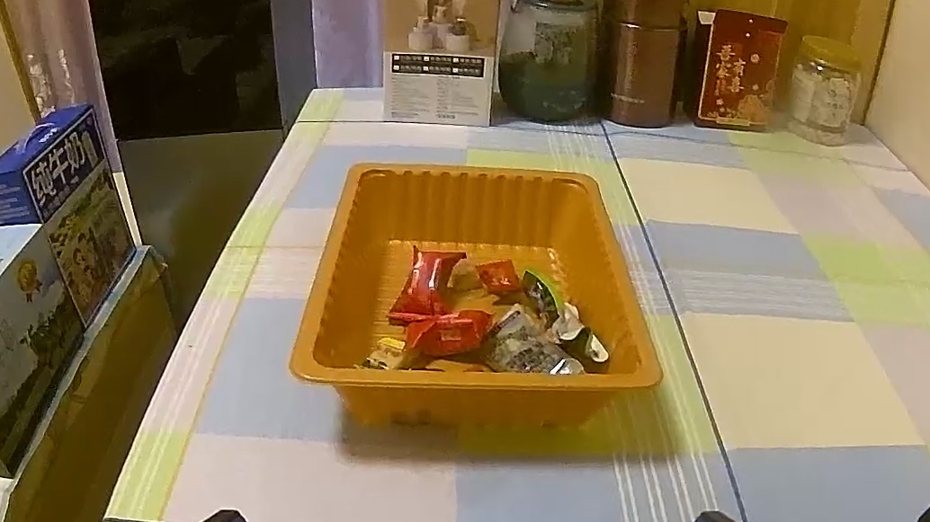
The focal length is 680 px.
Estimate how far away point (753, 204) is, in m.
0.681
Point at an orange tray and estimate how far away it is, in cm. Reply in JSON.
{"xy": [546, 221], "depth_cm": 58.6}
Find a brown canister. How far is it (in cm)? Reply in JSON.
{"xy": [647, 6], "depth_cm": 72.9}
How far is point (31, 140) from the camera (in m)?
0.782
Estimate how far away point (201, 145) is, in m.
1.010
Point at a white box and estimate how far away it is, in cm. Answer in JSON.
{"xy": [442, 14], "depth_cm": 70.3}
